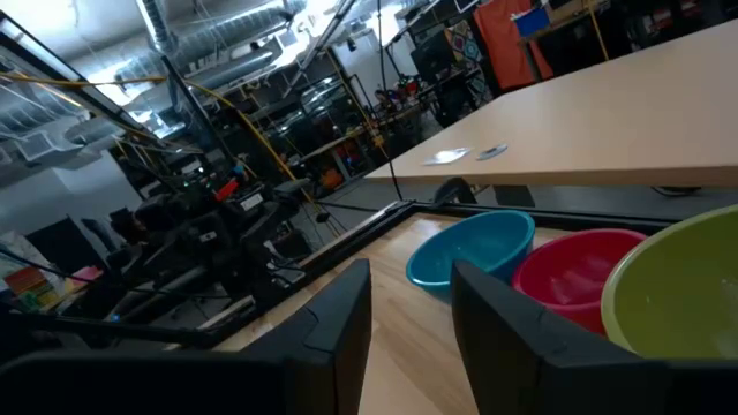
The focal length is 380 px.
Input: To slide the red bowl at (562,274) to the horizontal centre of the photo, which way should it move, left or right?
Output: Left
Input: A card covers exactly one half of the image, left or right. Which half must it be if the part of the red bowl at (562,274) is showing?
Output: Left
